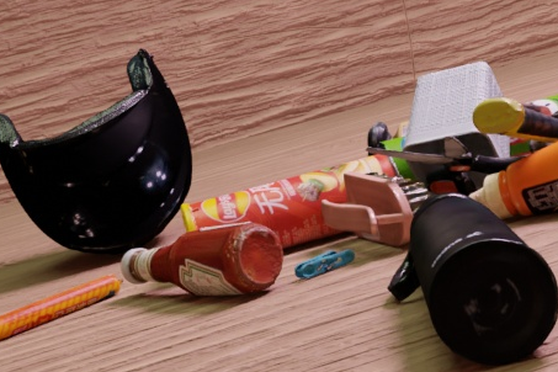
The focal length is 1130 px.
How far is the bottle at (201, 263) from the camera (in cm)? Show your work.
Edges: (121, 274), (283, 254)
Actual span across the view ~ 14.5 cm
Span in the image = sqrt((283 - 121)**2 + (274 - 254)**2) = 163 px
Depth = focal length * actual span / span in the image = 1130 * 14.5 / 163 = 100.5 cm
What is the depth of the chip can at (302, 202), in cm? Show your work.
Edges: (185, 229), (397, 174)
Actual span across the view ~ 21.8 cm
Span in the image = sqrt((397 - 185)**2 + (229 - 174)**2) = 219 px
Depth = focal length * actual span / span in the image = 1130 * 21.8 / 219 = 112.5 cm
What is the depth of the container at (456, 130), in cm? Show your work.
Edges: (408, 165), (508, 140)
Actual span across the view ~ 10.5 cm
Span in the image = sqrt((508 - 408)**2 + (165 - 140)**2) = 103 px
Depth = focal length * actual span / span in the image = 1130 * 10.5 / 103 = 115.2 cm
